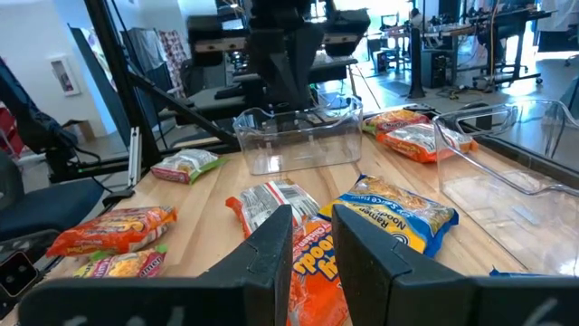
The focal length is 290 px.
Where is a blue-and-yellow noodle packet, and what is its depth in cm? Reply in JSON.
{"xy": [411, 216], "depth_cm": 33.9}
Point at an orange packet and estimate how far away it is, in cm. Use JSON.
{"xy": [123, 230], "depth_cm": 38.9}
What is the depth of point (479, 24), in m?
3.571
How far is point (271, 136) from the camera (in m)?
0.550
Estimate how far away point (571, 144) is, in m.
0.438
